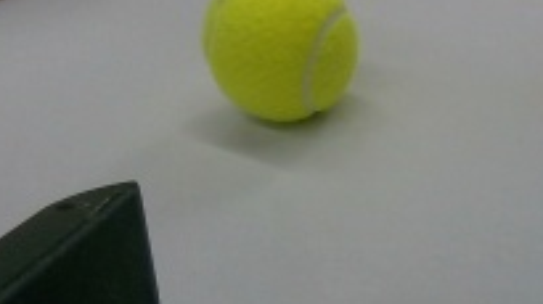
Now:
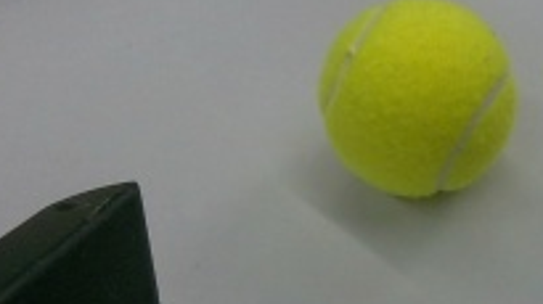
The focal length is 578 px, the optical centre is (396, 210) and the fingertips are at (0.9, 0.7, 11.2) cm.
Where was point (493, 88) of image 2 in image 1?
[334, 13]
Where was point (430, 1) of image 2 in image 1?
out of view
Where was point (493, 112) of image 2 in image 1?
[337, 32]
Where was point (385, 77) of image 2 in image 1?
[249, 5]
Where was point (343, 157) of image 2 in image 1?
[224, 84]
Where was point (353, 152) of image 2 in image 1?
[232, 72]
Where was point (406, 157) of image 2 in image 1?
[273, 65]
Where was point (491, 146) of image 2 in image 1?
[339, 59]
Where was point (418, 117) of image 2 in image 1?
[276, 30]
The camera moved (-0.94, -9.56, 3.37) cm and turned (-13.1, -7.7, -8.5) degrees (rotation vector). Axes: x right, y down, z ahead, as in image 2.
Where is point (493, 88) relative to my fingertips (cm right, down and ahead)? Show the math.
Match in image 1: (334, 13)
Lens distortion: small
With the camera's turn undone = (334, 13) rotated by (13.1, 7.7, 8.5) degrees = (453, -151)
Shift in y = -151 − 88 = -239 px
Pixels from centre = -151 − 210 = -361 px
Depth = (focal length × move down − pixels from centre × move ahead) / shift = (578 × (-9.56) − (-361) × 3.37) / (-239) = (-5525.68 − (-1216.57)) / (-239) = -4309.11 / (-239) = 18.0 cm
Right of the camera = (x − centre x) × depth / focal length = (493 − 396) × 18.0 / 578 = 3.0 cm
Down from the camera = (y − centre y) × depth / focal length = (88 − 210) × 18.0 / 578 = -3.8 cm
From the fingertips = (right, down, depth) − fingertips = (3.0, -3.8, 18.0) − (0.9, 0.7, 11.2) = (2.1, -4.5, 6.8) cm
Is that point where the fingertips would close? no
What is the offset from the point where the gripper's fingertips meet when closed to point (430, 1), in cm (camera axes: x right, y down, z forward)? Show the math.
Match in image 1: out of view, so can't triangulate
Estimated depth ≈ 18.5 cm
Right of the camera = (x − centre x) × depth / focal length = (430 − 396) × 18.5 / 578 = 1.1 cm
Down from the camera = (y − centre y) × depth / focal length = (1 − 210) × 18.5 / 578 = -6.7 cm
From the fingertips = (right, down, depth) − fingertips = (1.1, -6.7, 18.5) − (0.9, 0.7, 11.2) = (0.2, -7.4, 7.3) cm
Is that point where the fingertips would close? no
